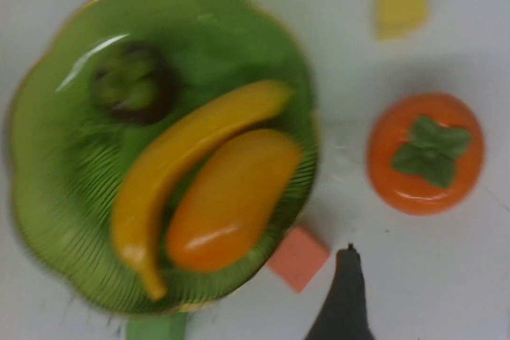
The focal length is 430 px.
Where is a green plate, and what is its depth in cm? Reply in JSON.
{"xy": [229, 48], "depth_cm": 35.9}
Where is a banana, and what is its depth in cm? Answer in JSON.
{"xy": [254, 103], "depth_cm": 32.8}
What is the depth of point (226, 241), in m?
0.31
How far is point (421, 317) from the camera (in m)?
0.34
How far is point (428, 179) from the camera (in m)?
0.29
